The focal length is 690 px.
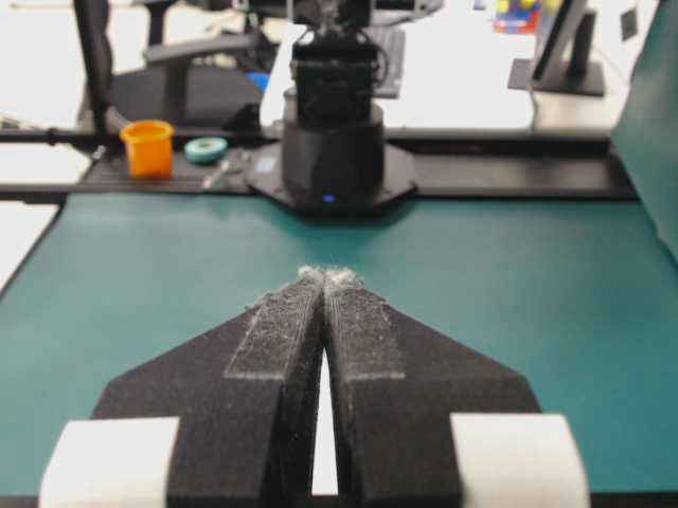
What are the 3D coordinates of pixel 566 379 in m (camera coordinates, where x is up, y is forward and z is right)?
(-0.097, 0.576, 0.194)

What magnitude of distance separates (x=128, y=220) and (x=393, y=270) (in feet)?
1.036

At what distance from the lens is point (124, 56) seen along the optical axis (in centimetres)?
229.0

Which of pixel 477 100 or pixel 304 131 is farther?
pixel 477 100

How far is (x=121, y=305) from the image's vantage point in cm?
65.1

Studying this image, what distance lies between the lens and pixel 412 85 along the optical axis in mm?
1219

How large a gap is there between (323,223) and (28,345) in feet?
1.147

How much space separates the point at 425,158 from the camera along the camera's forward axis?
0.976m

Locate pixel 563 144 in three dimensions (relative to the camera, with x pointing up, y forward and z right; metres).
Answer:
(0.176, 1.010, 0.335)

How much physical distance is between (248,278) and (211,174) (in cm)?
25.9

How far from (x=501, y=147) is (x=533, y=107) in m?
0.171

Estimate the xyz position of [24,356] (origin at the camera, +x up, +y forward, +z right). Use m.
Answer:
(-0.078, 0.581, -0.262)

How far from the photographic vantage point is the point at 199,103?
5.337 ft

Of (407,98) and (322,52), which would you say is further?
(407,98)

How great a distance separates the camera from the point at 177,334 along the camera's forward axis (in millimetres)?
613

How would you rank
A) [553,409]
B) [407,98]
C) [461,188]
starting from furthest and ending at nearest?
[407,98] > [461,188] > [553,409]

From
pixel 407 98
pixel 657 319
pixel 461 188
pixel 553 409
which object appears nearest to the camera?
pixel 553 409

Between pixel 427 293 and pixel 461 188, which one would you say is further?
pixel 461 188

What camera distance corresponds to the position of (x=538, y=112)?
111.7 centimetres

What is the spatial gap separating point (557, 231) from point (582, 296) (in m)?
0.142

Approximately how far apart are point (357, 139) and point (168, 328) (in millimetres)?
305

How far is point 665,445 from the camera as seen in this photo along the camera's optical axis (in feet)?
1.686

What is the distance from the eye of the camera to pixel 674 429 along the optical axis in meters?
0.528
